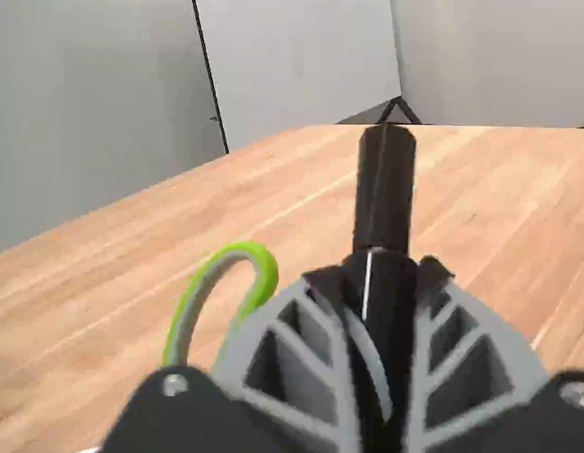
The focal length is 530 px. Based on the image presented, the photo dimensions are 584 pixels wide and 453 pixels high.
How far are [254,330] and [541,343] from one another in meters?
0.343

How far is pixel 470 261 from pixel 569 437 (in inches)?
17.68

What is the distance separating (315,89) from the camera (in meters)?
2.468

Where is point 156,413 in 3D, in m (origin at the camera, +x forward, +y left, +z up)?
(0.079, 0.020, -0.027)

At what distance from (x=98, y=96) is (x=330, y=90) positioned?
3.486ft

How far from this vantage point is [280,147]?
38.34 inches

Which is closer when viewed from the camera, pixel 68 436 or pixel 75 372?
pixel 68 436

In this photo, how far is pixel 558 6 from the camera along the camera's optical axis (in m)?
2.117

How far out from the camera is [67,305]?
580 mm

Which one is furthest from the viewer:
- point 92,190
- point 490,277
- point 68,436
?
point 92,190

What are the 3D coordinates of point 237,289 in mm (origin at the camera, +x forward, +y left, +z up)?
(538, 55, -63)

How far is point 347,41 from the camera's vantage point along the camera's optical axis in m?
2.543

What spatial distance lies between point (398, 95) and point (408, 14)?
0.461 m

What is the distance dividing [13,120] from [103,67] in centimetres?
39.1

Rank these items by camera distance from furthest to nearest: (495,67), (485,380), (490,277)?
(495,67), (490,277), (485,380)

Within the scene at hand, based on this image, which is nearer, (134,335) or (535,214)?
(134,335)

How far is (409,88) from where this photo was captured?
2.924 meters

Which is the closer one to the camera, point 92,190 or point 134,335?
point 134,335

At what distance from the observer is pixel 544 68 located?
7.512 ft

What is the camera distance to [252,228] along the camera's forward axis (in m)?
0.666

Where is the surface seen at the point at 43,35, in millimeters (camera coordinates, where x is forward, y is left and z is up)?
(1886, 928, 677)

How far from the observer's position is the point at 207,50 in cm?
206.1

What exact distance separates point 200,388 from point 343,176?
70.1cm
